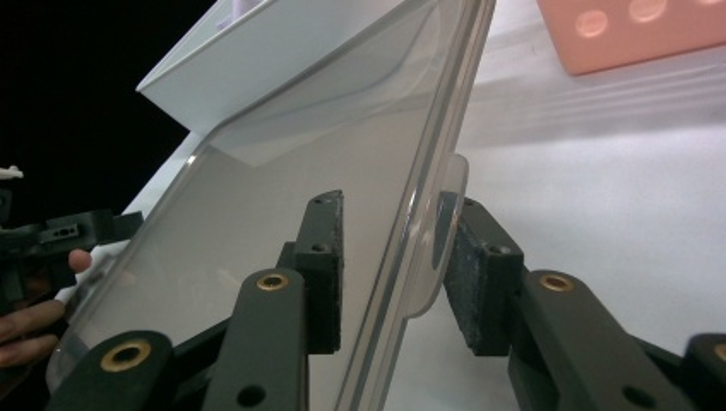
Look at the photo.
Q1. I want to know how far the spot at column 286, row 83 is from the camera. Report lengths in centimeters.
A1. approx. 28.1 cm

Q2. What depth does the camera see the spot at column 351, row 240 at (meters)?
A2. approx. 0.163 m

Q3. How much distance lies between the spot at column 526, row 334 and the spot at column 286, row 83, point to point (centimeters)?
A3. approx. 25.7 cm

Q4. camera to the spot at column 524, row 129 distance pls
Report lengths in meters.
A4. approx. 0.144 m

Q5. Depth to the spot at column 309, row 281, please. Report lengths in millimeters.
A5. approx. 76 mm

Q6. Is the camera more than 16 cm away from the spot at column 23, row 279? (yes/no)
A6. yes

